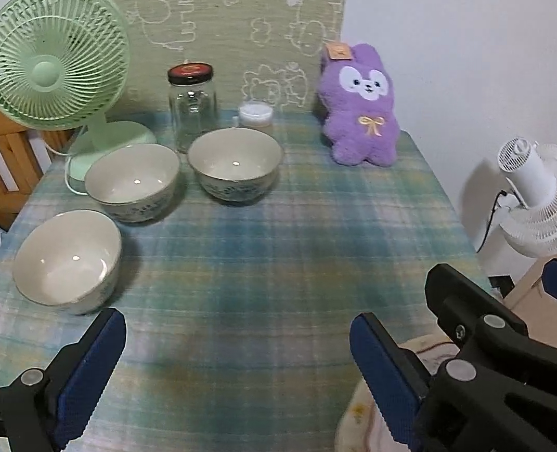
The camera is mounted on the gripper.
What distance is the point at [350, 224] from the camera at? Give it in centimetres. 42.9 cm
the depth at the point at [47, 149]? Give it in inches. 22.3 in
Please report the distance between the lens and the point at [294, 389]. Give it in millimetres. 273 mm
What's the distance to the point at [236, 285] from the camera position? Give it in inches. 13.7 in
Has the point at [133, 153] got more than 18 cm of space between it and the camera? yes
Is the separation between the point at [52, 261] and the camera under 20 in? yes
